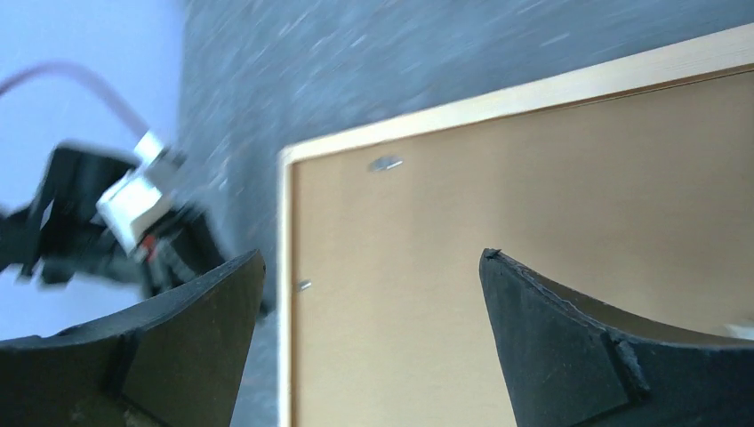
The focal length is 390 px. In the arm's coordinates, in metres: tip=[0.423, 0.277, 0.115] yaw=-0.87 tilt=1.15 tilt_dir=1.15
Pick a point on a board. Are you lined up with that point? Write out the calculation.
Board: pixel (580, 169)
Spot straight below the gripper: (494, 253)
Error right in the image ≈ 0.048 m
Error up in the image ≈ 0.043 m
Image right, in the arm's axes = (cos(yaw), sin(yaw)) = (cos(-0.87), sin(-0.87)) = (0.645, -0.764)
Image up, in the arm's axes = (-sin(yaw), cos(yaw)) = (0.764, 0.645)
Move = error right × image right + error up × image up = 0.048 × (0.645, -0.764) + 0.043 × (0.764, 0.645) = (0.064, -0.009) m
Target = tip + move = (0.423, 0.277) + (0.064, -0.009) = (0.487, 0.268) m
Distance to move = √(0.064² + (-0.009)²) = 0.065 m
Lined up (within 0.02 m)? 0.065 ≥ 0.02, so no
